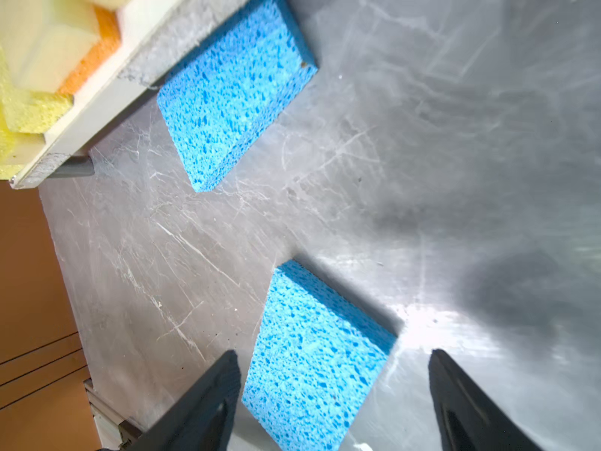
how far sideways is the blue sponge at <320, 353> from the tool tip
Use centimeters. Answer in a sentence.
It comes to 0.6 cm to the left.
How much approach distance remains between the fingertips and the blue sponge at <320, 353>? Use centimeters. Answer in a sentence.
The blue sponge at <320, 353> is 3.6 cm ahead.
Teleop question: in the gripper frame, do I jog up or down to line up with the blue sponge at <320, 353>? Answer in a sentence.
The gripper should go down.
